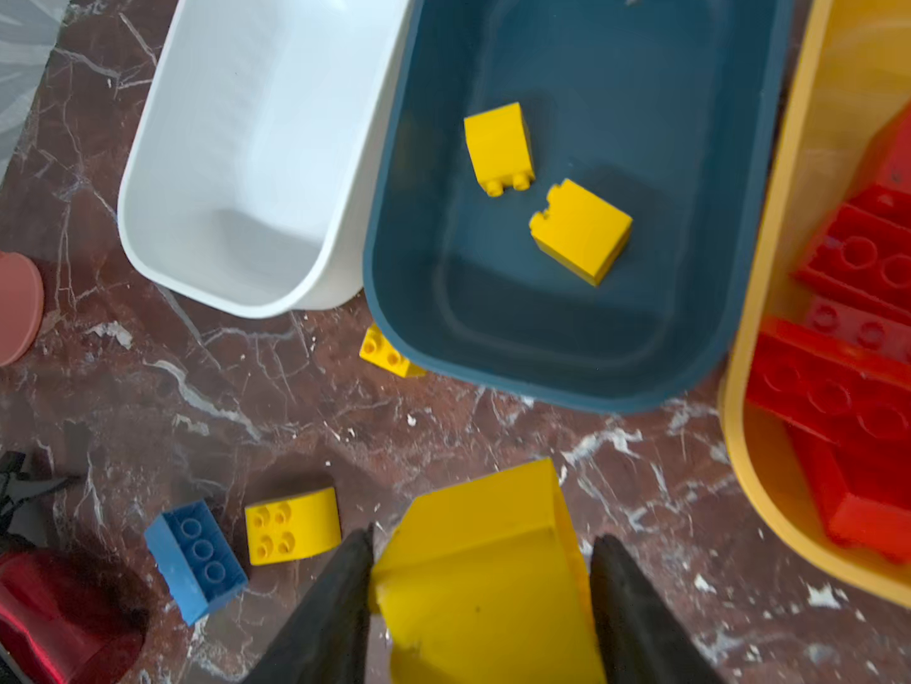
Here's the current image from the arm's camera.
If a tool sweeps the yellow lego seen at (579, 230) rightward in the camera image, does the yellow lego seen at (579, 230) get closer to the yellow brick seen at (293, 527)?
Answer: no
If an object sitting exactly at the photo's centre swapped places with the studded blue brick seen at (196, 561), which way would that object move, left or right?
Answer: left
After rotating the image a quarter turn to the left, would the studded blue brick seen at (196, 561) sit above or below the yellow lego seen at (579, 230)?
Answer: below
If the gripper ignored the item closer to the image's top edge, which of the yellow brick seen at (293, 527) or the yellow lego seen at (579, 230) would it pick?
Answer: the yellow brick
